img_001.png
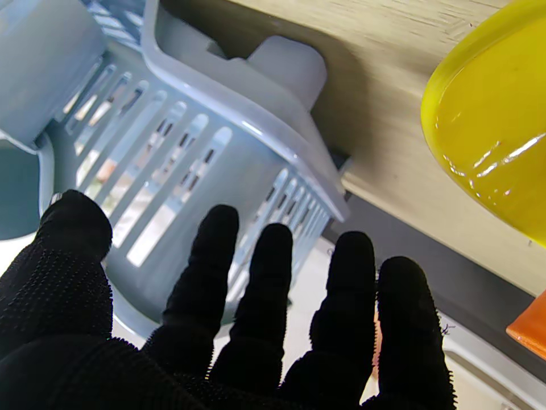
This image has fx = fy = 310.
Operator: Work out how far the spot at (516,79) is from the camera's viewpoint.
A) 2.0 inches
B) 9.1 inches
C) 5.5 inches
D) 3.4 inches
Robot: D
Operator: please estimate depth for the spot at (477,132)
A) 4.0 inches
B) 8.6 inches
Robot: A
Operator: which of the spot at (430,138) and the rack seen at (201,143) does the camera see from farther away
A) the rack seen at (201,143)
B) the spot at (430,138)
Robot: A
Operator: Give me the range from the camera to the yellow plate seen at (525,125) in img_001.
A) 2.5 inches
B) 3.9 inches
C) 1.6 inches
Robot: B
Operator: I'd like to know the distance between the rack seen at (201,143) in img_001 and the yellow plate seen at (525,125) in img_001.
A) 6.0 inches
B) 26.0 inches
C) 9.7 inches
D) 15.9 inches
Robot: A
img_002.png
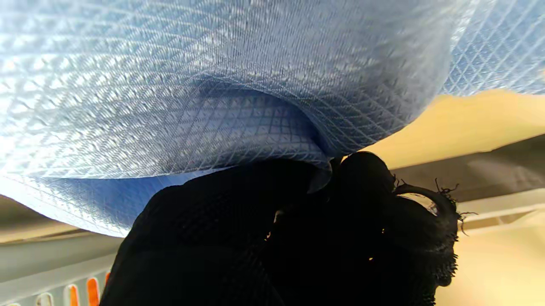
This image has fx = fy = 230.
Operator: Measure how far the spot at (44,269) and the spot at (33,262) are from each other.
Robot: 0.3 inches
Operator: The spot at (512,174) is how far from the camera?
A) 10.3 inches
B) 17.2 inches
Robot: B
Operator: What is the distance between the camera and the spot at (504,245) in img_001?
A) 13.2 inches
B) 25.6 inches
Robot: A
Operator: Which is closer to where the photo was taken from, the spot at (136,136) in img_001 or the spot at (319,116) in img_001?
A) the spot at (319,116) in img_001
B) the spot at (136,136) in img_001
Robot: B
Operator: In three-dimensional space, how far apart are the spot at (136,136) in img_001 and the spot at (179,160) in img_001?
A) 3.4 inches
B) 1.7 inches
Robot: B
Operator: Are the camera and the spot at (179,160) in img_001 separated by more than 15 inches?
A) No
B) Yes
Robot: A
